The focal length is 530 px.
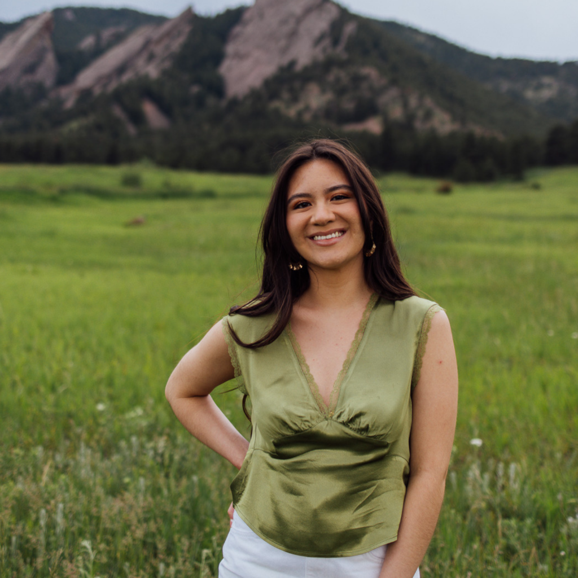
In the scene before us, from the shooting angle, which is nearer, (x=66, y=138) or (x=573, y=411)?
(x=573, y=411)

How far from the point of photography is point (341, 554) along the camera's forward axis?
1606mm

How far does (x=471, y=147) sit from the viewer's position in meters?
55.2

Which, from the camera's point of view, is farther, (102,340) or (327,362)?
(102,340)

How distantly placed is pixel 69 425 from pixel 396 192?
1449 inches

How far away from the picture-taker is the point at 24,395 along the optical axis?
15.0ft

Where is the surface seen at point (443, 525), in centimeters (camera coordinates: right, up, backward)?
(81, -123, -274)

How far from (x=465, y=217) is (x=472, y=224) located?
3.15 m

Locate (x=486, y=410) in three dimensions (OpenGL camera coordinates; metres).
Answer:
(1.59, -0.97, -4.24)

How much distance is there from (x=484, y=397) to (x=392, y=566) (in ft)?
10.7

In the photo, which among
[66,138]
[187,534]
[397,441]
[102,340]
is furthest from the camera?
[66,138]

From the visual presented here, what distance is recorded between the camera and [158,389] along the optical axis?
4.77m

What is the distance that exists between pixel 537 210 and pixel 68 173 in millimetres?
31516

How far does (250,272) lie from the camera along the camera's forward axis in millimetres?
10359

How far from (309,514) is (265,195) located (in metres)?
32.4

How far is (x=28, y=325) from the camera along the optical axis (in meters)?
6.80

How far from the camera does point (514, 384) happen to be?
481cm

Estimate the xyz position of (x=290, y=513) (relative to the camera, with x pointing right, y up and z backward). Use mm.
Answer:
(6, -695, -1629)

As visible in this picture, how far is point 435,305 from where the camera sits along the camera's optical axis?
1757 mm

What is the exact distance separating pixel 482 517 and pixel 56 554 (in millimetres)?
2115

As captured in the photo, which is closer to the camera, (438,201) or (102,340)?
(102,340)

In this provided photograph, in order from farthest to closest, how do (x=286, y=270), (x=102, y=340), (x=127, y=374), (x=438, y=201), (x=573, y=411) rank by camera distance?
(x=438, y=201)
(x=102, y=340)
(x=127, y=374)
(x=573, y=411)
(x=286, y=270)

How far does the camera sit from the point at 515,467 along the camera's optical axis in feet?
10.4
